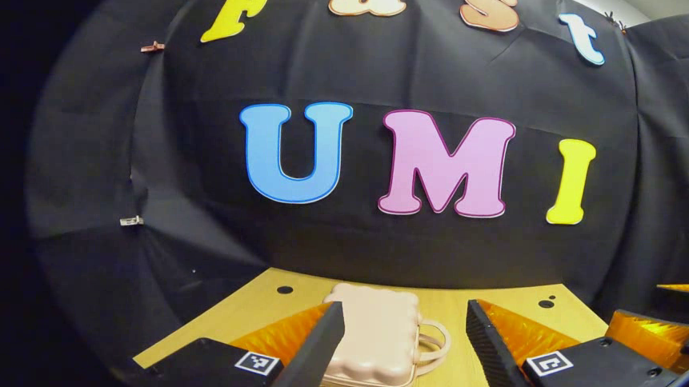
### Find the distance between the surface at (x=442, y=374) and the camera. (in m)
Approximately 0.389 metres.

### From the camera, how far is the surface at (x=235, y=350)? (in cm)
It's 7.7 centimetres away.

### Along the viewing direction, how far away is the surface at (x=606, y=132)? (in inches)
That's 18.2 inches.

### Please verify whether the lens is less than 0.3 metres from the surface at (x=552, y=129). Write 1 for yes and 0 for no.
0

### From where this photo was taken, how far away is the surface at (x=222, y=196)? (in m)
0.827 metres or so.

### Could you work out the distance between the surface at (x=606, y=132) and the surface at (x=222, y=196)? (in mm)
approx 1306 millimetres

